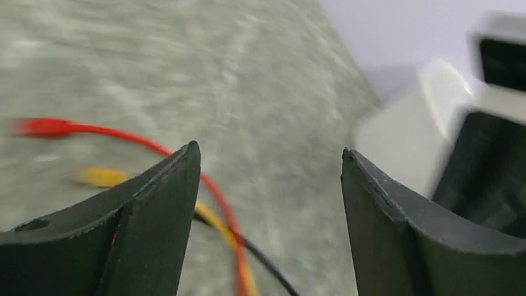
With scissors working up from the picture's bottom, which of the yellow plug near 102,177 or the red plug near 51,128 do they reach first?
the yellow plug
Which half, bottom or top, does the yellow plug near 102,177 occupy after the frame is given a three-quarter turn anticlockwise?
top
